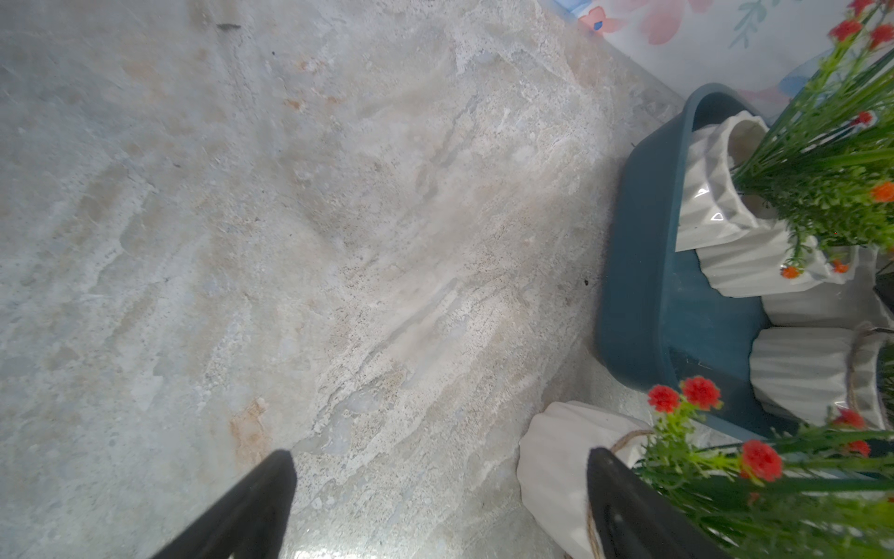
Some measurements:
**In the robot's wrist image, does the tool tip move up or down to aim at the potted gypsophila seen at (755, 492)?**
down

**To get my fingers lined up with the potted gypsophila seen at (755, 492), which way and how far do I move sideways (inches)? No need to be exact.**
right: 5 inches

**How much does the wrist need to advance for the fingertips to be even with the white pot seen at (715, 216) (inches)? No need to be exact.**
7 inches

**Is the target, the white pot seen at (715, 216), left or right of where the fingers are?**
right

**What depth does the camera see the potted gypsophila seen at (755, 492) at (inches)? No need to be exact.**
5 inches

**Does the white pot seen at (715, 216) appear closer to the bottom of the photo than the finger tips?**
no

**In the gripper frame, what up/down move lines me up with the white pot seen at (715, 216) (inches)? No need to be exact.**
up: 1 inch

